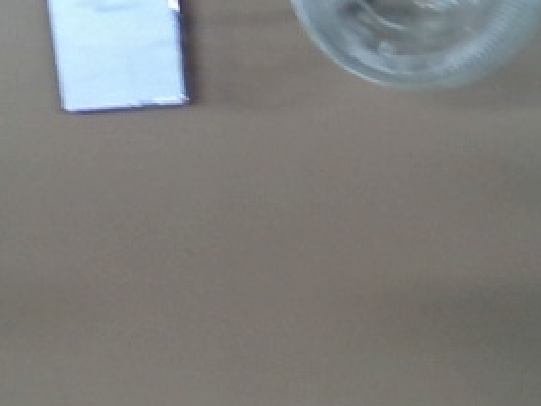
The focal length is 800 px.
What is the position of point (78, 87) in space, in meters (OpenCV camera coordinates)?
(-0.112, -0.068, 0.456)

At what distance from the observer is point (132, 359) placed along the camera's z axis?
0.510 m

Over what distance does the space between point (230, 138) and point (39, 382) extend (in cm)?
20.9

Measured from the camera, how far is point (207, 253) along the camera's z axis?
1.606 feet

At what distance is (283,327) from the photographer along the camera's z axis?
497 millimetres

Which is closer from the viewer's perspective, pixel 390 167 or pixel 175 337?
pixel 390 167

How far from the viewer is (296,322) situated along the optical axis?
49.5cm

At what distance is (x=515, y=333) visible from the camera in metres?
0.487

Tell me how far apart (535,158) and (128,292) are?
256 millimetres

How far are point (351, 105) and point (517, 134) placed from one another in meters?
0.094

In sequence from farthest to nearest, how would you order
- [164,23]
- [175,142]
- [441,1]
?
[175,142] > [164,23] > [441,1]

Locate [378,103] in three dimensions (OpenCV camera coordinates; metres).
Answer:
(0.061, -0.057, 0.462)

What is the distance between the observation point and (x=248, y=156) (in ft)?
1.557

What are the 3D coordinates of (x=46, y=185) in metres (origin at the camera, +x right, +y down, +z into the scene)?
(-0.141, -0.011, 0.487)

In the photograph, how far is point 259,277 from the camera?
49.1cm

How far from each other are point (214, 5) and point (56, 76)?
0.346 ft

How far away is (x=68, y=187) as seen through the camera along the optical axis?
48.7 cm

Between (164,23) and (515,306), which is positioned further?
(515,306)

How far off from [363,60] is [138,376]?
0.281 m

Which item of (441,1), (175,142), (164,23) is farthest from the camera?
(175,142)

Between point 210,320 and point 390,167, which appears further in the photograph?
point 210,320

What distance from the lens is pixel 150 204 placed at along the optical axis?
48.5cm

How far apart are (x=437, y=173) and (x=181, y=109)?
154 mm
